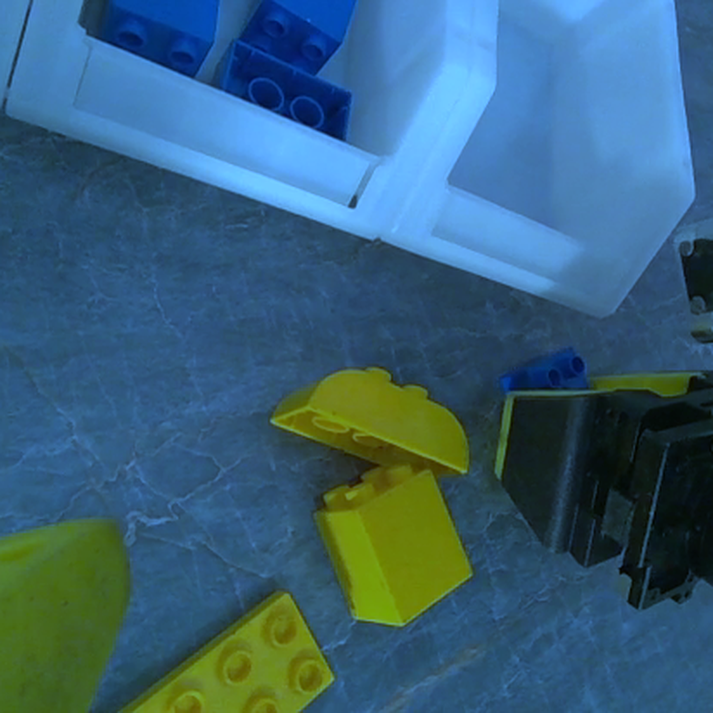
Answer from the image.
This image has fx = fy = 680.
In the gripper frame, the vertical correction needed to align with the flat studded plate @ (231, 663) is 4.3 inches down.
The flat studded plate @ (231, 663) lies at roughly 7.7 inches from the camera.
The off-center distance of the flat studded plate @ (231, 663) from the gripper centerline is 2.5 inches left.
